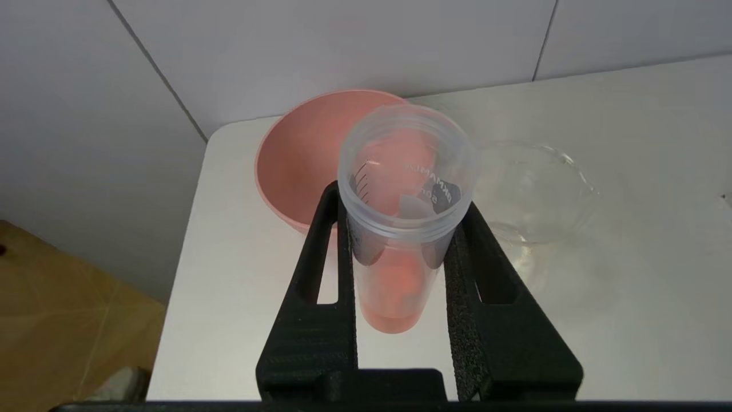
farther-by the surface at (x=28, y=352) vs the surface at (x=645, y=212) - 82.6 centimetres
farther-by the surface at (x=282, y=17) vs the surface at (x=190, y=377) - 4.6 centimetres
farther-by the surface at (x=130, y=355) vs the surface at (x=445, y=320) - 80.7 centimetres
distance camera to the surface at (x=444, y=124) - 10.1 centimetres
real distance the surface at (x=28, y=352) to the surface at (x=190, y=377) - 128.1 centimetres
